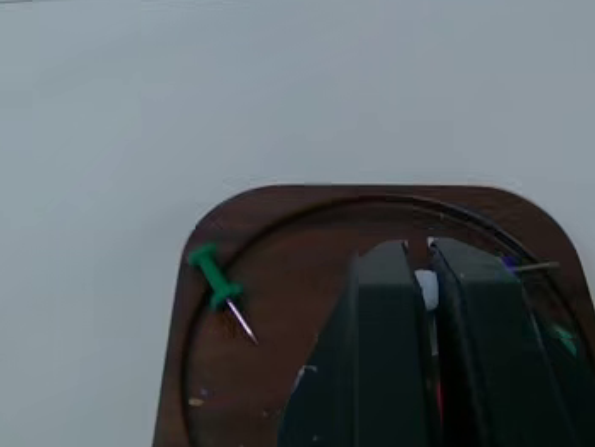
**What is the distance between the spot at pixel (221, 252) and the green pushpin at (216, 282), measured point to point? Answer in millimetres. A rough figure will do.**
9 millimetres

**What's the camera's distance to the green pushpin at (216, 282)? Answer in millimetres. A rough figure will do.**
158 millimetres

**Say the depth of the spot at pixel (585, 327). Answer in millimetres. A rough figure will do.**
152 millimetres

